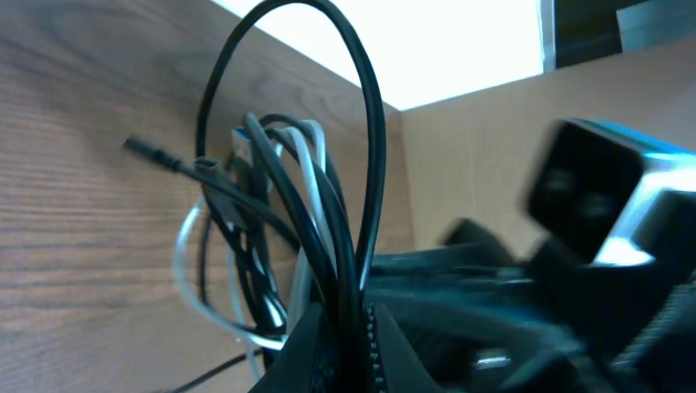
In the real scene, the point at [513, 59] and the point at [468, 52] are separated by 5.0 inches, point to point.
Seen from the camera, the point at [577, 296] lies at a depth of 5.1 inches.
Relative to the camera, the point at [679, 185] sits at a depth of 3.9 inches.
